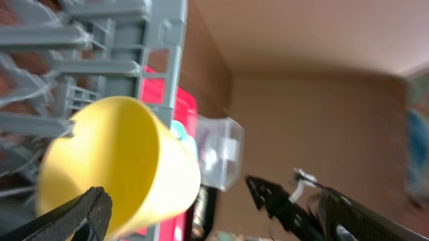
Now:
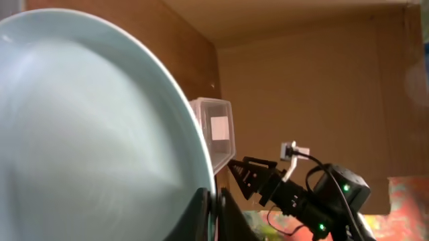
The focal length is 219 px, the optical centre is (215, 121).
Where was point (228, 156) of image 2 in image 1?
[234, 176]
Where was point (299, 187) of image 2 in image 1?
[303, 210]
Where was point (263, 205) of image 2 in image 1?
[270, 218]
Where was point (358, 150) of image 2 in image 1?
[344, 194]
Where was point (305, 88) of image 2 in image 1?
[306, 129]
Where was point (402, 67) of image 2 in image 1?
[389, 128]
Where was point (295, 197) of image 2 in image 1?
[298, 217]
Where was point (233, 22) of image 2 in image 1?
[256, 61]
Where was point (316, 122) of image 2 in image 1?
[311, 161]
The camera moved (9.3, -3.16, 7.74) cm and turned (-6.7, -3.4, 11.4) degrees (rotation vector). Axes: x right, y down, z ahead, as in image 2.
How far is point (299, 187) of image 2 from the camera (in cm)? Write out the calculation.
Match in image 1: (303, 210)
Lens distortion: small
With the camera's turn undone = (303, 210) rotated by (6.7, 3.4, -11.4) degrees = (328, 164)
Disparity in x = 328 − 299 = 29 px
Pixels from centre = 328 − 215 = 113 px
Depth = (focal length × move right − pixels from centre × move ahead) ÷ disparity = (219 × 9.3 − 113 × 7.74) ÷ 29 = (2036.7 − 874.62) ÷ 29 = 1162.08 ÷ 29 = 40.1 cm
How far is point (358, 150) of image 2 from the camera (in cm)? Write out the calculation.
Match in image 1: (344, 194)
Lens distortion: small
With the camera's turn undone = (344, 194) rotated by (6.7, 3.4, -11.4) degrees = (368, 141)
Disparity in x = 368 − 358 = 10 px
Pixels from centre = 368 − 215 = 153 px
Depth = (focal length × move right − pixels from centre × move ahead) ÷ disparity = (219 × 9.3 − 153 × 7.74) ÷ 10 = (2036.7 − 1184.22) ÷ 10 = 852.48 ÷ 10 = 85.2 cm
